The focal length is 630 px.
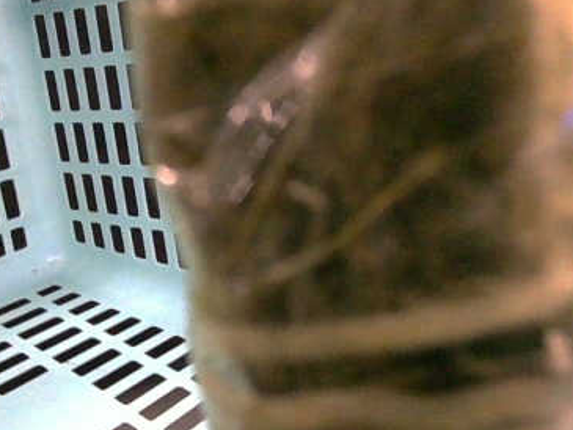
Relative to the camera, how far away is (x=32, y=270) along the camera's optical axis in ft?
1.10

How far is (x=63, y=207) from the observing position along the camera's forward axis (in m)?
0.34

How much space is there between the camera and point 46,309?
0.31 meters

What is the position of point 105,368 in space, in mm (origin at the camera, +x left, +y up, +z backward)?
(80, -68, -271)

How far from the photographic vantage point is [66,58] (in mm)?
306

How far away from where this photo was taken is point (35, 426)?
0.783ft

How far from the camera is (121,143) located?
1.011ft

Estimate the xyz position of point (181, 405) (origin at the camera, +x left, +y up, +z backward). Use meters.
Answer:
(0.043, -0.078, -0.249)

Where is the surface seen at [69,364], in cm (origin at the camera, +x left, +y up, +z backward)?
(9.8, -6.8, -27.3)

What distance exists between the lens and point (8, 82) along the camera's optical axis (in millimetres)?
315

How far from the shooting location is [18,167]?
1.073 ft

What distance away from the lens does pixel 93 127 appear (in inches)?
12.32
